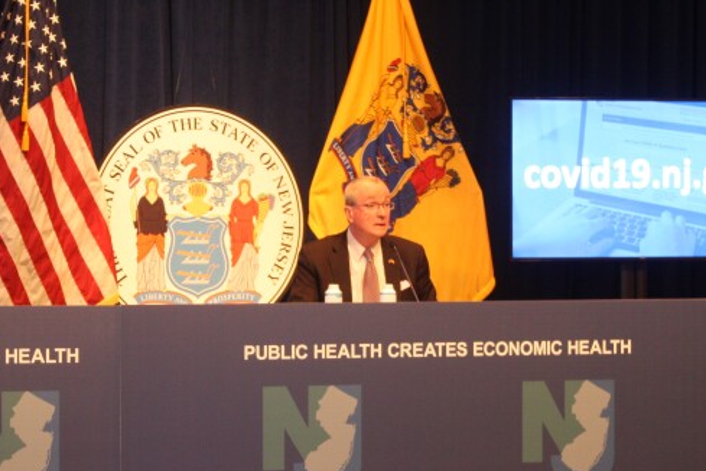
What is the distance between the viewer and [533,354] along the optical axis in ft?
20.7

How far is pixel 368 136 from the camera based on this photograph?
8.22 m

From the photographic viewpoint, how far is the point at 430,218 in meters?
8.31

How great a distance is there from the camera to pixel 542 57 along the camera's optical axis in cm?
878

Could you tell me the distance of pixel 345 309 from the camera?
620 centimetres

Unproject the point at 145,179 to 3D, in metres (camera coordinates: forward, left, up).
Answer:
(7.65, 0.94, 0.25)

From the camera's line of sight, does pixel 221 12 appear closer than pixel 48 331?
No

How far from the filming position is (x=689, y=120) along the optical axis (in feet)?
27.4

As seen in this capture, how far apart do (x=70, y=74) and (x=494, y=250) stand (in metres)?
2.43

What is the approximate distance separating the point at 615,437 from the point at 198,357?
5.26 ft

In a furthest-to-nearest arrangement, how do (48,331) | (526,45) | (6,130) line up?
(526,45)
(6,130)
(48,331)

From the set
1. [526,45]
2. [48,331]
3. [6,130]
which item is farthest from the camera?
[526,45]

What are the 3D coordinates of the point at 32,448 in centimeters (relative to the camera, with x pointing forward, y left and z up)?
(593, 112, -75)

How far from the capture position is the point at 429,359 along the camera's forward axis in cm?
625

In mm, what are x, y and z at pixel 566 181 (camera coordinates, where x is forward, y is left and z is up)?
(8233, -1038, 263)

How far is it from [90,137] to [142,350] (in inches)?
89.2

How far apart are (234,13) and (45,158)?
4.73 feet

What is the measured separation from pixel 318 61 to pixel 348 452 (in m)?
2.84

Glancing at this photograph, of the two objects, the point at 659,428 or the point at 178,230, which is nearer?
the point at 659,428

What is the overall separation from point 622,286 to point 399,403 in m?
2.51

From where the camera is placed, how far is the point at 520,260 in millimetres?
8328

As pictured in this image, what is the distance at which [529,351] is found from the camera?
248 inches
